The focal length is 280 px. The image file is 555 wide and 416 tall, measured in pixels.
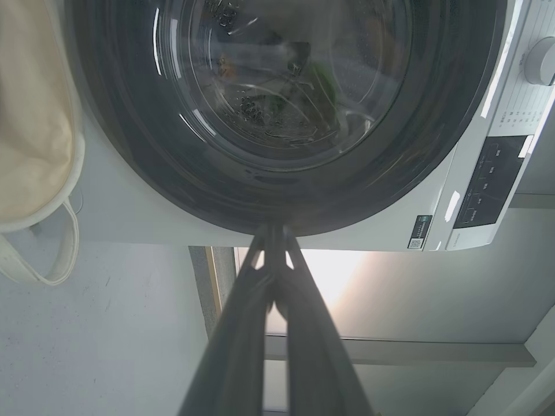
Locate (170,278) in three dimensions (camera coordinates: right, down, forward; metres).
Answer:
(-0.445, 0.293, 1.193)

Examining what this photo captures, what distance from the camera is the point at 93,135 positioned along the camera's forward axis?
435mm

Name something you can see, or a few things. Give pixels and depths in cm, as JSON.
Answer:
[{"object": "knob", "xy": [548, 61], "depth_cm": 31.1}, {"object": "door", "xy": [432, 115], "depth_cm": 35.1}]

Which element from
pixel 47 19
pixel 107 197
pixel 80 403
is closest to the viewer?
pixel 47 19

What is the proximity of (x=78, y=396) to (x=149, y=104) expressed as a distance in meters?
0.755

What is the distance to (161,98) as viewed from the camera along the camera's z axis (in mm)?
380

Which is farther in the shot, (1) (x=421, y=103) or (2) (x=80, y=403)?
(2) (x=80, y=403)

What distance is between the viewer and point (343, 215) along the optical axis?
41.1cm

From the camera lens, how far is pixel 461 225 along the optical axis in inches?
17.41

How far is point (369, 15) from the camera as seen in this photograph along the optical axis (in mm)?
337

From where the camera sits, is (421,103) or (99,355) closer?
(421,103)

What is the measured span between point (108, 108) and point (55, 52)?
9.4cm

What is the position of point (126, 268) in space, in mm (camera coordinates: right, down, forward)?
(-464, 187, 884)

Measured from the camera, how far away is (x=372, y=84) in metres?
0.368

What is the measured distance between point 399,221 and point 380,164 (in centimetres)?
10.2

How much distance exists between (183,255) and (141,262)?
0.354 metres

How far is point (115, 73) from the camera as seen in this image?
0.348 meters

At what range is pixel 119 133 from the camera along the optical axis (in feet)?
1.222
